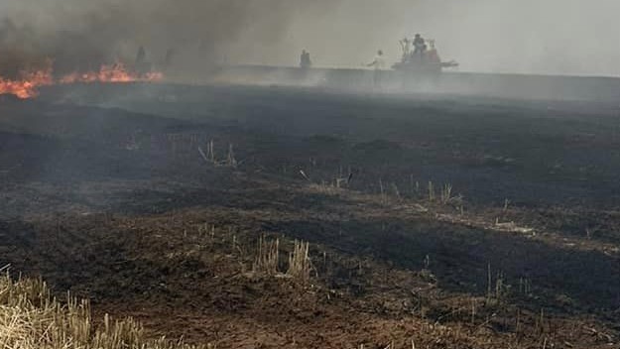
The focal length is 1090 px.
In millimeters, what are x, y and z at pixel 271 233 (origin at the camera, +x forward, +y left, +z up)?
(12828, 456, -686)

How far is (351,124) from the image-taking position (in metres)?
31.5

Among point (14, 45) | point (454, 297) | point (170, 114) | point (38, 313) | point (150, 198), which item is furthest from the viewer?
point (14, 45)

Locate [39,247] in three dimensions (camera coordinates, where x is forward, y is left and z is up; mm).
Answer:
(12209, 3028, -811)

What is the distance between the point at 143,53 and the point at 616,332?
1647 inches

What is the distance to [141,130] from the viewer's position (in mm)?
26453

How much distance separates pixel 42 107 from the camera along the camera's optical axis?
3285 cm

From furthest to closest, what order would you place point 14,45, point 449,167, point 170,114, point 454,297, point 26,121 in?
point 14,45
point 170,114
point 26,121
point 449,167
point 454,297

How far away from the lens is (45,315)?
8350 millimetres

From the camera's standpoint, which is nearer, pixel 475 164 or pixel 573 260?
pixel 573 260

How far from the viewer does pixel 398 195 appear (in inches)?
644

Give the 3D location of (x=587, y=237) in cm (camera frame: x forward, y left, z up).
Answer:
(1312, -331, -74)

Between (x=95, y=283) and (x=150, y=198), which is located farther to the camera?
(x=150, y=198)

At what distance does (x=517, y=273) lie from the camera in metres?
11.1

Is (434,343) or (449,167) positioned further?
(449,167)

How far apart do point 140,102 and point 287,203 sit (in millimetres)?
23806

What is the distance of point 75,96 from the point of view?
128ft

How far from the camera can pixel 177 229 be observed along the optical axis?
42.9ft

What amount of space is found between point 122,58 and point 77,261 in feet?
123

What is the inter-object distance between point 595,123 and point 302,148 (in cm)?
1314

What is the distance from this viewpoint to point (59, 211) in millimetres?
14721

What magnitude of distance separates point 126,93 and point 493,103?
1542 centimetres

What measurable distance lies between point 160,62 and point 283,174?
32.9m
